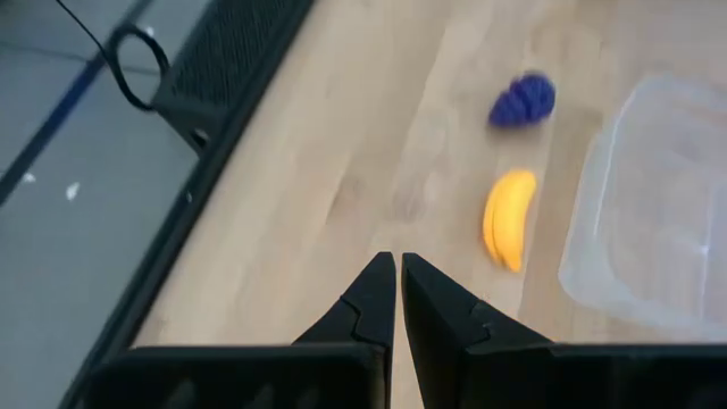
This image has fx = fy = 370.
**Question:** Is the grapes at (523, 101) farther than 0.56 m from the gripper's fingertips by straight-line distance? Write 1 for yes and 0 for no.
**Answer:** 0

**Question:** Would the gripper be moving away from the banana at (508, 218) if it shifted to the right? Write 1 for yes and 0 for no.
**Answer:** 0

**Question:** To put the grapes at (523, 101) at the banana at (508, 218), which way in the frame must it move? Answer with up or down.
**Answer:** Down.

